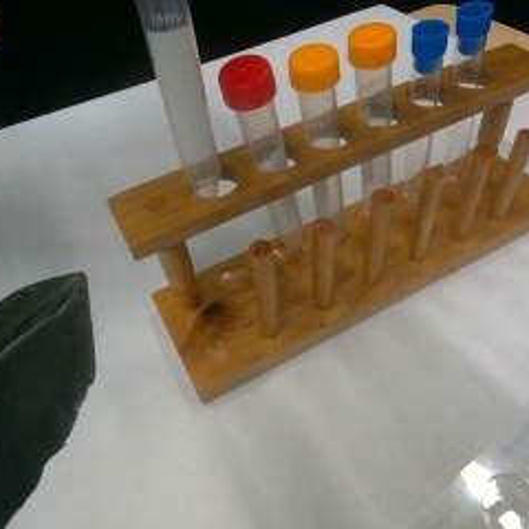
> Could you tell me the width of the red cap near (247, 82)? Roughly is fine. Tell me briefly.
About 20 mm, judging by the image.
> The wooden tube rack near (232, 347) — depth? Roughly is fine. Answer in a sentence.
The wooden tube rack near (232, 347) sits about 235 mm away.
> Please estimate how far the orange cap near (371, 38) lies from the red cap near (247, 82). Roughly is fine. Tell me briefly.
roughly 64 mm
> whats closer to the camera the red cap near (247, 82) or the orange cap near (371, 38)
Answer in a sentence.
The red cap is closer to the camera.
